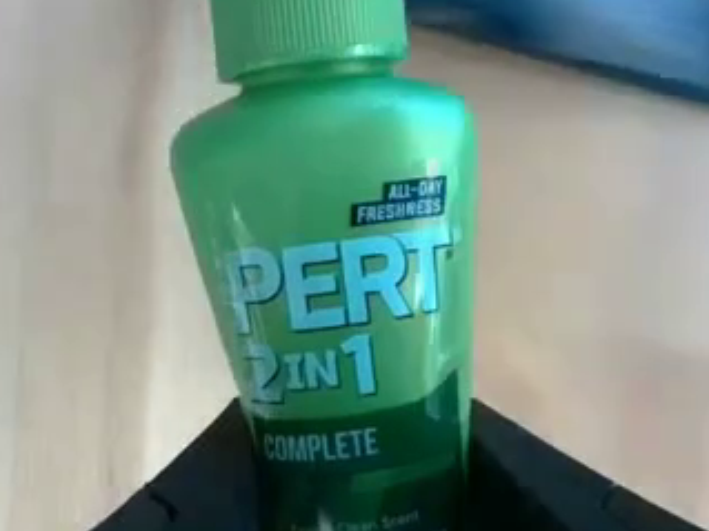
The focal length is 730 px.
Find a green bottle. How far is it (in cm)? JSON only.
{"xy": [321, 165], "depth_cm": 7.5}
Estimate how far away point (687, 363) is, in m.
0.155
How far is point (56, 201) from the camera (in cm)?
15.4
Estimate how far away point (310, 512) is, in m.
0.083
